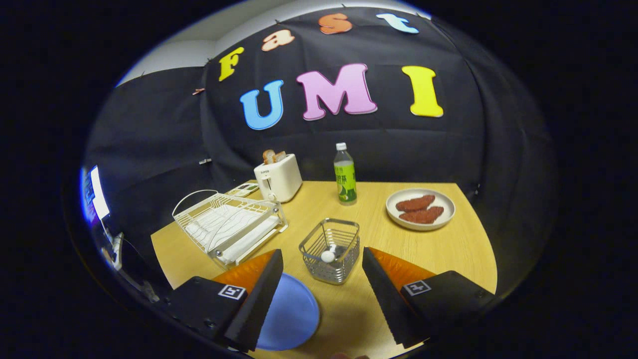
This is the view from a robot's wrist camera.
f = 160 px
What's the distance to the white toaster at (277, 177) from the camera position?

21.3 in.

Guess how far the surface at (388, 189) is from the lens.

21.4 in.

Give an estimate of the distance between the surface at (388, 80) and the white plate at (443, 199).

22.7 in.

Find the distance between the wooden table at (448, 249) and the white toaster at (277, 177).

21.4 in.

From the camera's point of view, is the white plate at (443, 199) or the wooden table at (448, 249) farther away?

The white plate.

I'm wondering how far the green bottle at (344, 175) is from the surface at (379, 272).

14.9 in.

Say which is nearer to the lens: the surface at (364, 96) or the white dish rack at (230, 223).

The white dish rack at (230, 223).

